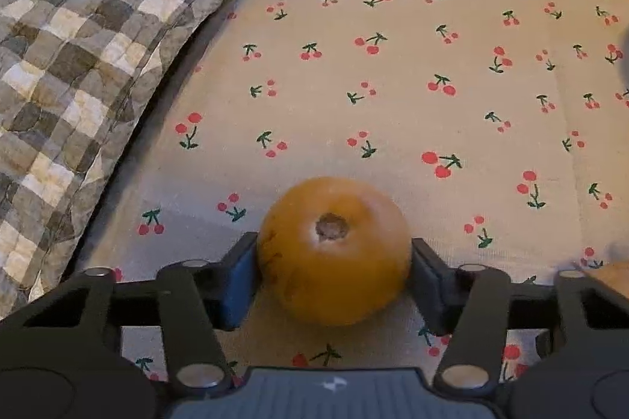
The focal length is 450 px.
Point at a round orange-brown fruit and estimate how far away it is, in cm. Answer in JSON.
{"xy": [332, 242], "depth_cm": 12.2}
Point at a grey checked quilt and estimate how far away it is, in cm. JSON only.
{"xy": [11, 88], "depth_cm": 14.4}
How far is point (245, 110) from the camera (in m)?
0.204
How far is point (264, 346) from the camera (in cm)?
14.6
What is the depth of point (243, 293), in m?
0.114
